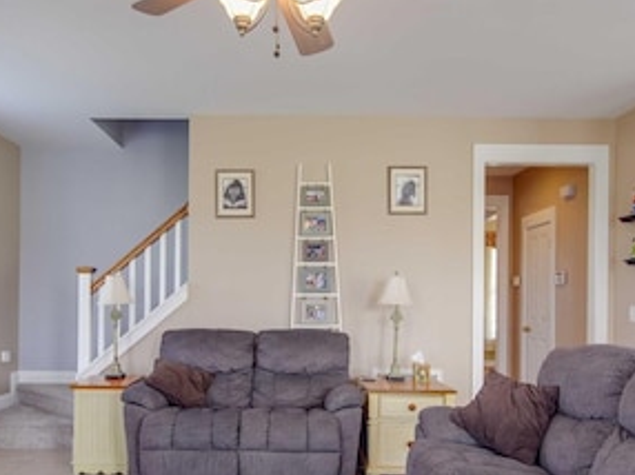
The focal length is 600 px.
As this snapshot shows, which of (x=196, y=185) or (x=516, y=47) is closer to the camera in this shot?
(x=516, y=47)

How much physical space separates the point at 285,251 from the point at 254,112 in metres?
1.14

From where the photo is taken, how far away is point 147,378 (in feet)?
12.7

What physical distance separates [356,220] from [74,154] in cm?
305

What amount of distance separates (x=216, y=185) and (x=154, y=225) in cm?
153

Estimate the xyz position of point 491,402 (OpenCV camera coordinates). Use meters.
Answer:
(0.84, 0.82, 2.88)

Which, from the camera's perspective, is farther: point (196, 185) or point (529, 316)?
point (529, 316)

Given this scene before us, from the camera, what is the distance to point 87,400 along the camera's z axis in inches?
154

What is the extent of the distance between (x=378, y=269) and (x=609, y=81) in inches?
81.3

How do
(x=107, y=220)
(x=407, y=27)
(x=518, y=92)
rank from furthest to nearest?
(x=107, y=220) > (x=518, y=92) > (x=407, y=27)

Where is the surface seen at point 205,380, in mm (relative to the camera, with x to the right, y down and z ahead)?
(-786, 1012, 4005)

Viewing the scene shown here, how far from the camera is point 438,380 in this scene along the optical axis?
4.77 meters

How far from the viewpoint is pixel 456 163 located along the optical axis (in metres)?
5.04

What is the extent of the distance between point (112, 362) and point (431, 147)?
3.13m

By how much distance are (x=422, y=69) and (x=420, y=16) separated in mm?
772

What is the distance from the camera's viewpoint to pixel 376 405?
12.9 ft

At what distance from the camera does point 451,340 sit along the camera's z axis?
191 inches

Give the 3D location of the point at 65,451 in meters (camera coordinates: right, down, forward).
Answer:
(-2.01, 1.72, 4.46)

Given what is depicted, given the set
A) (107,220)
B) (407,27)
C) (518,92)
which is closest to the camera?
(407,27)

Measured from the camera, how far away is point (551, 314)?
5995 mm

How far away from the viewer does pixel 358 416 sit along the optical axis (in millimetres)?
3726

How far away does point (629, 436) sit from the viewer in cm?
230

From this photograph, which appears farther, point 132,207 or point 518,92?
point 132,207
